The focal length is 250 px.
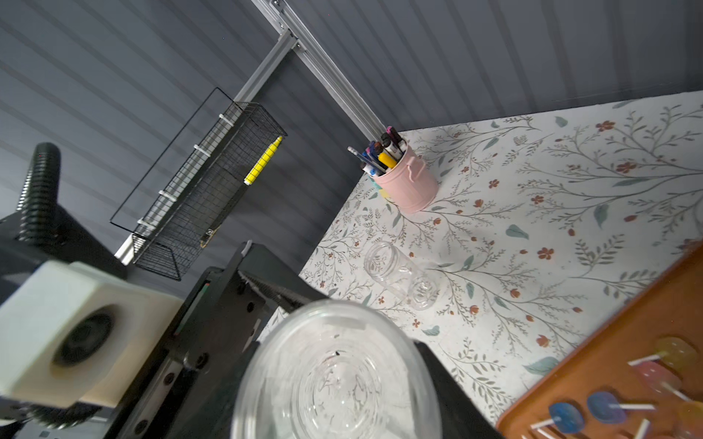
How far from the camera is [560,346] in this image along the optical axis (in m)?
0.271

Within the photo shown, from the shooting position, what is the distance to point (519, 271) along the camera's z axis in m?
0.334

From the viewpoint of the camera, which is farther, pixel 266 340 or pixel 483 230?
pixel 483 230

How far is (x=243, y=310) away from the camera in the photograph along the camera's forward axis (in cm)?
14.9

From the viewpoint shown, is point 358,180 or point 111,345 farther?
point 358,180

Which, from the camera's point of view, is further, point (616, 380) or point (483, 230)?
point (483, 230)

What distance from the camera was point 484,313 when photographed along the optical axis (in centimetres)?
33.6

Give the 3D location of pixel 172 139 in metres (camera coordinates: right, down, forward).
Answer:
(-0.407, -0.169, 0.543)

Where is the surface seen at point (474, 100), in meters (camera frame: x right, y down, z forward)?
(0.252, -0.228, 0.519)

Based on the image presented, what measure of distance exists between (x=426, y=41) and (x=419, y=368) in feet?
1.788

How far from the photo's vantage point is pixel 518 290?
0.324 m

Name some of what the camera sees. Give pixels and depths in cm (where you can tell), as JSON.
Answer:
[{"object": "pink pen cup", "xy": [408, 186], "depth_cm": 47.5}, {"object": "smaller clear jar", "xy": [400, 280]}]

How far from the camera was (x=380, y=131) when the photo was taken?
802 mm

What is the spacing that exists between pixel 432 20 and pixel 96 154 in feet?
2.280

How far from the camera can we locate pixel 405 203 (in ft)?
1.668

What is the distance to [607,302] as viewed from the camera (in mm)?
266

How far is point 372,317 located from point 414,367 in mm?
17

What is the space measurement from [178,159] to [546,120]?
0.735 meters
